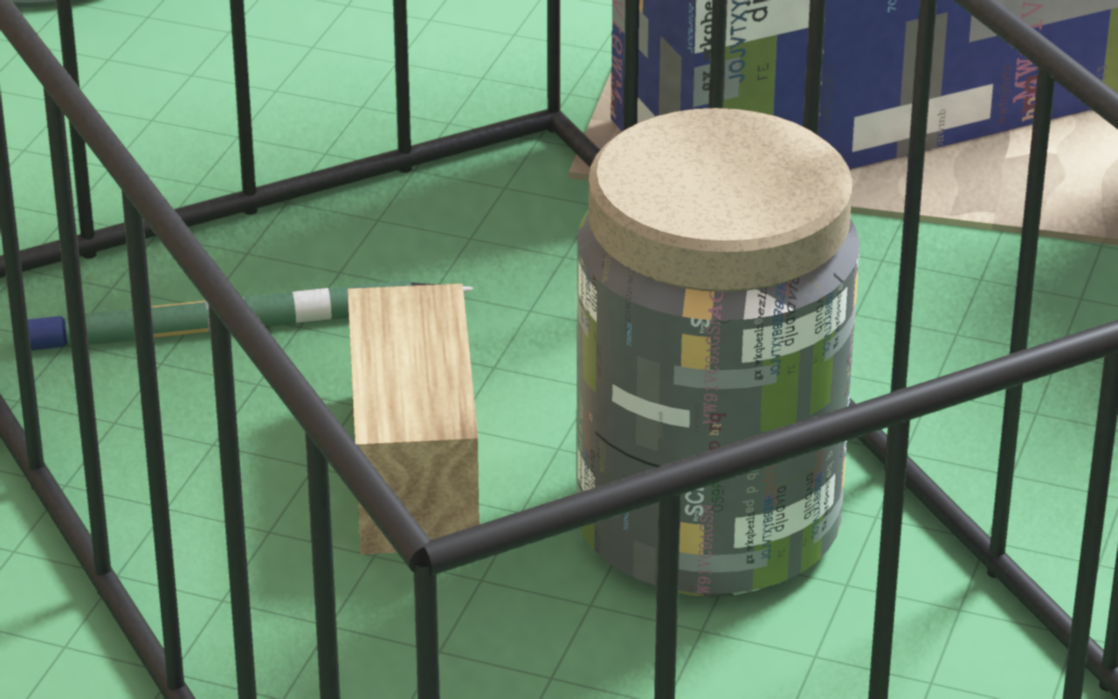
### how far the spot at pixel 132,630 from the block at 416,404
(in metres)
0.095 m.

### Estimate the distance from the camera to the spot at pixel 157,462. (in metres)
0.751 m.

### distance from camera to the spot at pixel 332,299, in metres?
0.930 m.

